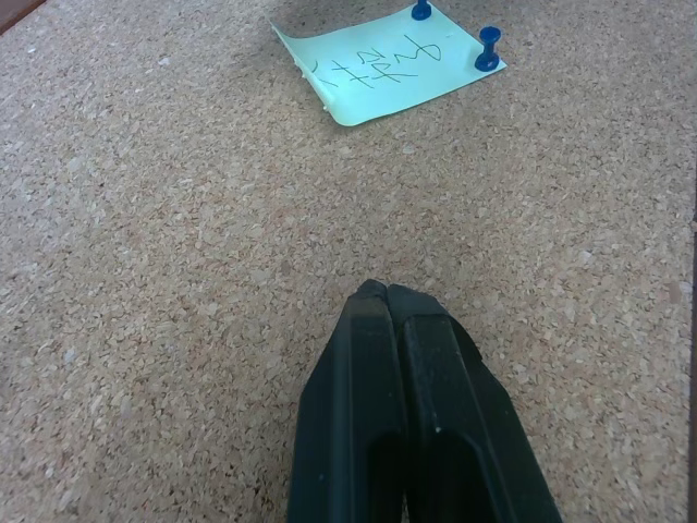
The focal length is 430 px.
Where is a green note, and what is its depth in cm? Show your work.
Pixel: (381, 65)
Opposite edges: (303, 76), (493, 46)
Span in pixels = √((493 − 303)² + (76 − 46)²) = 192 px
Actual span ≈ 6.3 cm
Depth = focal length × actual span / span in pixels = 430 × 6.3 / 192 = 14.1 cm
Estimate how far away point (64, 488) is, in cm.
8.8
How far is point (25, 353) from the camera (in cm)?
10.4
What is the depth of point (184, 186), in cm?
12.7
